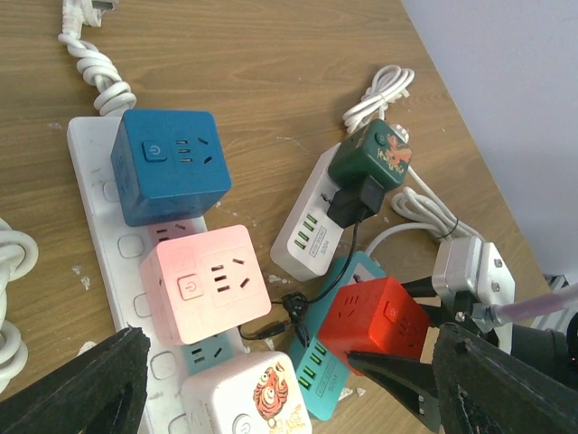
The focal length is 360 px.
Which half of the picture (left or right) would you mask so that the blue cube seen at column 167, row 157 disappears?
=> Left
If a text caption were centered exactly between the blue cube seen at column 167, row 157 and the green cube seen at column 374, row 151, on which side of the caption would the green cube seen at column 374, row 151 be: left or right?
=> Right
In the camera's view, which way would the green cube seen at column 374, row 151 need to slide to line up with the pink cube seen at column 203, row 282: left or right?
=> Left
